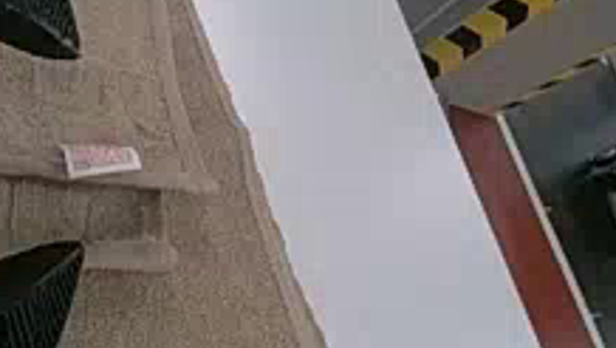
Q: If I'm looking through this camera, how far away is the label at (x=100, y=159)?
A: About 10.1 inches from the camera.
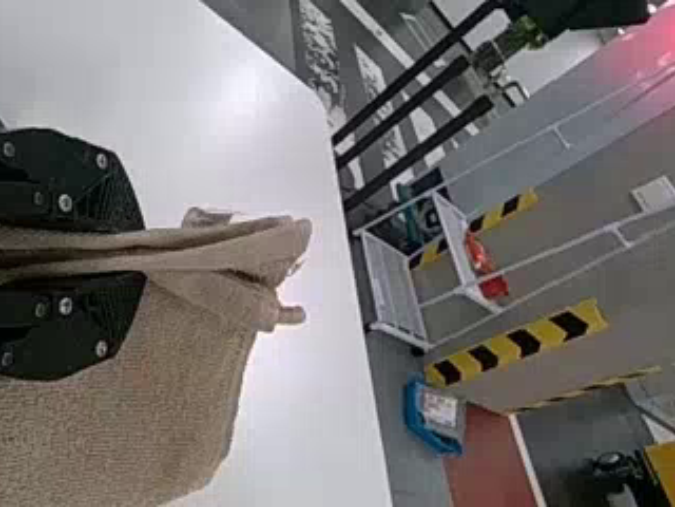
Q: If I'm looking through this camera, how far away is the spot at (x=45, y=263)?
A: About 6.8 inches from the camera.
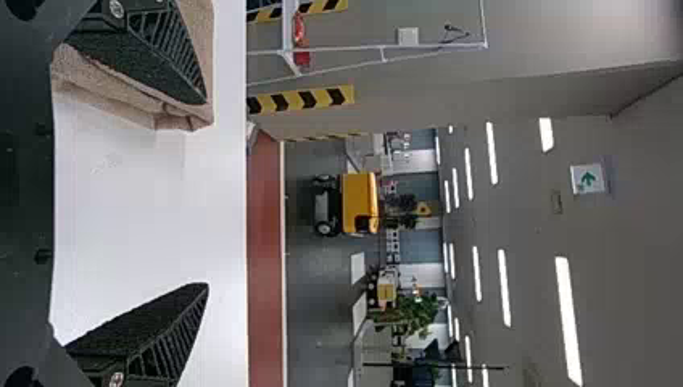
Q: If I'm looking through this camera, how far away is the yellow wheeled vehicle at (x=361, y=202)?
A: About 166.5 inches from the camera.
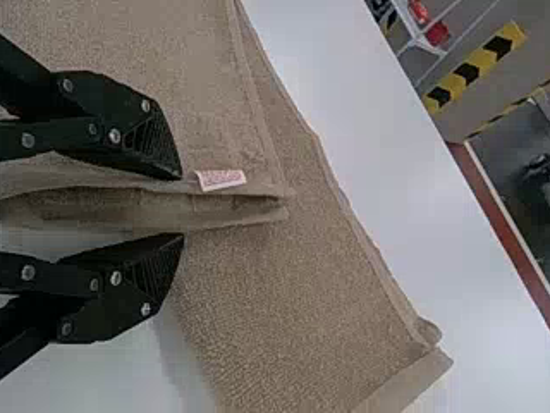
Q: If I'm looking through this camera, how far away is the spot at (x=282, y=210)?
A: About 10.6 inches from the camera.
